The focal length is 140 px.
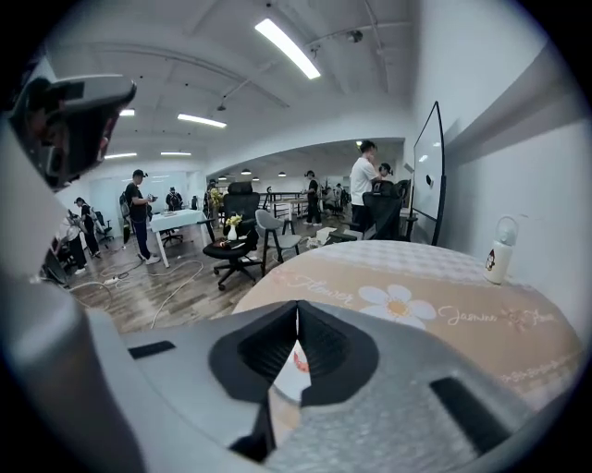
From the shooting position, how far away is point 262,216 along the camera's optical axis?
165.6 cm

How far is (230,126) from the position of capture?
4096 mm

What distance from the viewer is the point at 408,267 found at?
15.50 inches

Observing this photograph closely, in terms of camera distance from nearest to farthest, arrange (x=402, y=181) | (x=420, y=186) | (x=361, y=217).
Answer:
(x=402, y=181), (x=420, y=186), (x=361, y=217)

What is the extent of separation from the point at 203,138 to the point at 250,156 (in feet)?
9.321

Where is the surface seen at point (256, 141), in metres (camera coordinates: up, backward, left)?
(3.000, -3.964, 1.300)

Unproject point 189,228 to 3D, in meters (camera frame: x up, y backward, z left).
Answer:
(0.174, -4.229, 3.821)

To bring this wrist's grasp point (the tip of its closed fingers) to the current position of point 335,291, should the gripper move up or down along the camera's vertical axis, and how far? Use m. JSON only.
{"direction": "down", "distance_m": 0.092}

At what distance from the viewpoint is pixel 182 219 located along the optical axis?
1828mm

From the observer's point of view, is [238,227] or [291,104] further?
[291,104]

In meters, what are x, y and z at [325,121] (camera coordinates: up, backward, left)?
(2.576, -2.647, -0.655)

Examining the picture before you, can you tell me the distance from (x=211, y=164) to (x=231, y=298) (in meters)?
7.302

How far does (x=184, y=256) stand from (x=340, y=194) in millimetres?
5494

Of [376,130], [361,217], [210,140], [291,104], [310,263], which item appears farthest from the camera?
[210,140]

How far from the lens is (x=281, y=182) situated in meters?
5.828

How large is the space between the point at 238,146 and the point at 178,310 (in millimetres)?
5480

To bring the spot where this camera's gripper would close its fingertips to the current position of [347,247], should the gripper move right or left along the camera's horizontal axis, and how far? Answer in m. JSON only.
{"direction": "right", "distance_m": 0.233}

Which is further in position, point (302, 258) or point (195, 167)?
point (195, 167)

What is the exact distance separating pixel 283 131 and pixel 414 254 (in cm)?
416.4

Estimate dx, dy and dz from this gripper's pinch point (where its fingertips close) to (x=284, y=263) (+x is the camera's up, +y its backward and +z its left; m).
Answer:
(-0.050, -0.360, 0.034)

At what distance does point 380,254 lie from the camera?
505mm

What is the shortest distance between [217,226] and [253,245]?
3.645m

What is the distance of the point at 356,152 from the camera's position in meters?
4.831

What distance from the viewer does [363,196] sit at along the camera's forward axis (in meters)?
1.640

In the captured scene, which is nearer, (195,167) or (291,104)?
(291,104)

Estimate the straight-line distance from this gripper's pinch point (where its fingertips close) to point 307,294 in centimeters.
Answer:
23.4

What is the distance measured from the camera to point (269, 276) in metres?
0.392
